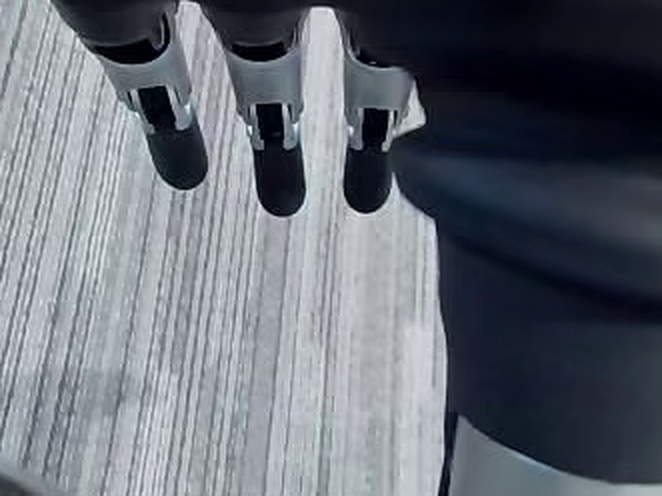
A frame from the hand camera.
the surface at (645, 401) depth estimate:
6 centimetres
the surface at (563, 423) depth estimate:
7 centimetres
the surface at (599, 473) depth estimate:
7 centimetres
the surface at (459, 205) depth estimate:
6 centimetres
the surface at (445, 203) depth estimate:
7 centimetres
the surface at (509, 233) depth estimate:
6 centimetres
